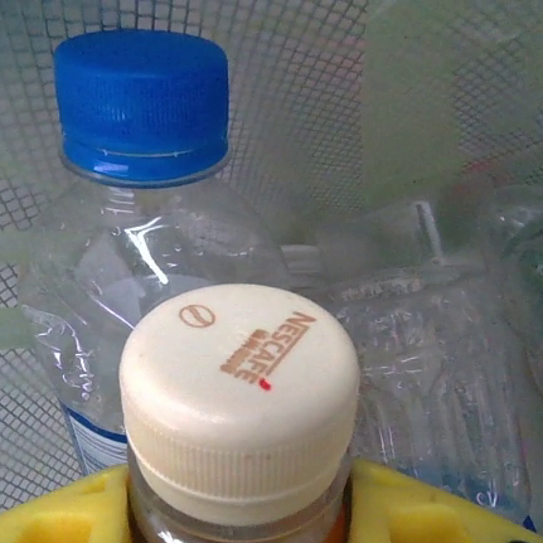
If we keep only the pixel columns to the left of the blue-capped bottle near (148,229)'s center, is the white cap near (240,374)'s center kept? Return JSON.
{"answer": "no"}
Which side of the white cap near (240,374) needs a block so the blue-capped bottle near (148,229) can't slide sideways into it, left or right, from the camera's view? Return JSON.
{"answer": "left"}
